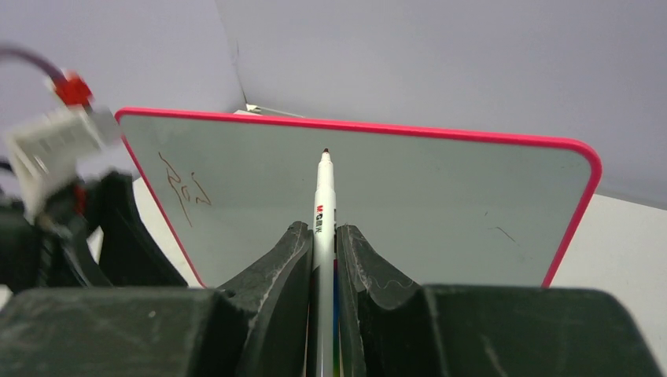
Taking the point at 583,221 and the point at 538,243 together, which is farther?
the point at 583,221

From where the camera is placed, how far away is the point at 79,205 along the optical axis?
23.2 centimetres

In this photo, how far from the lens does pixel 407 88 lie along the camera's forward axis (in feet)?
2.341

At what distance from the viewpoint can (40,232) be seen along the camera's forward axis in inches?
7.86

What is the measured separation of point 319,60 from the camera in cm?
79.2

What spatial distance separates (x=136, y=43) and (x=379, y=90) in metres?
0.532

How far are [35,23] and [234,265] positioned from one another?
559 mm

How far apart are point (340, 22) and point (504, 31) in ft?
1.037

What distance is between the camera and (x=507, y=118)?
636mm

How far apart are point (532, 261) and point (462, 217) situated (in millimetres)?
72

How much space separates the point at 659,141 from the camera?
529mm

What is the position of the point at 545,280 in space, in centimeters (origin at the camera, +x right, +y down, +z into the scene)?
(18.8, 8.1, 29.6)

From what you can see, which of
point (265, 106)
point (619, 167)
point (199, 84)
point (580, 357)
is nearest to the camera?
point (580, 357)

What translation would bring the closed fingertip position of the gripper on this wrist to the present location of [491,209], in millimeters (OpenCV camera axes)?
(131, -1, 120)

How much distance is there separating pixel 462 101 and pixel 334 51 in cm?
29.5

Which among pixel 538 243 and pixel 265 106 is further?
pixel 265 106

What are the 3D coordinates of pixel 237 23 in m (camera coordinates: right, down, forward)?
(-0.235, -0.418, 0.859)

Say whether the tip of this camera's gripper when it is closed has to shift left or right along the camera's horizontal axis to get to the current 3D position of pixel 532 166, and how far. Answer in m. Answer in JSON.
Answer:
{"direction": "right", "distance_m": 0.144}

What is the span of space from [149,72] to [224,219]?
1.834 ft

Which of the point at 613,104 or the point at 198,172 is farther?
the point at 613,104

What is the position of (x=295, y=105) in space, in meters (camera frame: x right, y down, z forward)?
(-0.097, -0.225, 0.932)

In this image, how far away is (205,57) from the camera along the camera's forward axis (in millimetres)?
873

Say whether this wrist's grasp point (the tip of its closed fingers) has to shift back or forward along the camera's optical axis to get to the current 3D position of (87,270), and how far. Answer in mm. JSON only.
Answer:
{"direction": "forward", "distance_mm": 50}

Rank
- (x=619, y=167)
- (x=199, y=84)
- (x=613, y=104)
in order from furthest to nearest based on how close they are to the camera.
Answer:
(x=199, y=84)
(x=619, y=167)
(x=613, y=104)

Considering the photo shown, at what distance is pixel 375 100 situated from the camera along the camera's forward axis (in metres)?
0.776

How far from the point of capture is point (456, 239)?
11.90 inches

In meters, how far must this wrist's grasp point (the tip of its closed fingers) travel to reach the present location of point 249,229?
0.258
